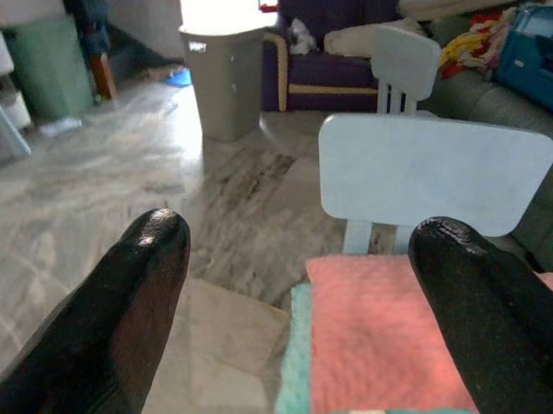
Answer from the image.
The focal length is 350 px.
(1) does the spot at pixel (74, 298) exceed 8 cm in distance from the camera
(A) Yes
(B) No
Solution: B
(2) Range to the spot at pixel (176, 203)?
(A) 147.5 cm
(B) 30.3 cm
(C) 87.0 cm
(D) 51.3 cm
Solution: A
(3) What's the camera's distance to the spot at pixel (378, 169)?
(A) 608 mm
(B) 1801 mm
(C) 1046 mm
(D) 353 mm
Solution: A
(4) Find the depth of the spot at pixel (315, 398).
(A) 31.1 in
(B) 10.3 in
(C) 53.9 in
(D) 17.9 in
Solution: D
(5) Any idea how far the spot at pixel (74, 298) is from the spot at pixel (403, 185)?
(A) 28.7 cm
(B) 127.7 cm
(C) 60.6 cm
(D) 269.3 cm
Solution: C
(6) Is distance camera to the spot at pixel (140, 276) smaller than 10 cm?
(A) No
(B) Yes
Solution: B
